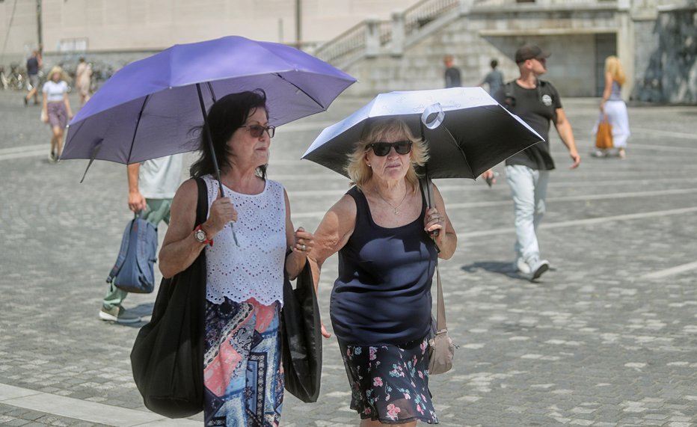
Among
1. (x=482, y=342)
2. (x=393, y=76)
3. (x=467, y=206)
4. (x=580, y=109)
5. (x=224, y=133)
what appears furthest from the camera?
(x=393, y=76)

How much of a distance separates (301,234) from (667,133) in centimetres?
2354

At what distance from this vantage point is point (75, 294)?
31.4 feet

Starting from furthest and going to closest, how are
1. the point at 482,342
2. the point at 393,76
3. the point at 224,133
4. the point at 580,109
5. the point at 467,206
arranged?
the point at 393,76 > the point at 580,109 > the point at 467,206 > the point at 482,342 > the point at 224,133

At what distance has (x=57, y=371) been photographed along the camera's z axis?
706 centimetres

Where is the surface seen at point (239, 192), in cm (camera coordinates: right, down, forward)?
(-40, -8, 432)

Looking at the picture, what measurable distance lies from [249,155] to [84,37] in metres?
53.9

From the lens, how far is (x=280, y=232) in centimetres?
437

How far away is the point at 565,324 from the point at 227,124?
15.2ft

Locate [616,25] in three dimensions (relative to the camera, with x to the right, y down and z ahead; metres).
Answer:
(9.44, -6.61, 41.28)

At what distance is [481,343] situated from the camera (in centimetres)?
780

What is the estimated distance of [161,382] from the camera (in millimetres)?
4145

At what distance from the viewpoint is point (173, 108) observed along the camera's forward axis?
4586mm

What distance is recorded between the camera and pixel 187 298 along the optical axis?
4191 mm

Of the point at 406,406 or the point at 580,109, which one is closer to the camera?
the point at 406,406

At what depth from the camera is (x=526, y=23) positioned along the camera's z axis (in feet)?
137

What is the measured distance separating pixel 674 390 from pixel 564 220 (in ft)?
24.1

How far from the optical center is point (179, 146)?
468cm

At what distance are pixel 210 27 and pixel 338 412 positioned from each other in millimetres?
47961

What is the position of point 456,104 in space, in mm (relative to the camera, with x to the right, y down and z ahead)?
(438, -443, 4754)

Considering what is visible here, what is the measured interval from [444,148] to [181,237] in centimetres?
143

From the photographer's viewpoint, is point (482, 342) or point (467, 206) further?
point (467, 206)

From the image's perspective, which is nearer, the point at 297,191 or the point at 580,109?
the point at 297,191
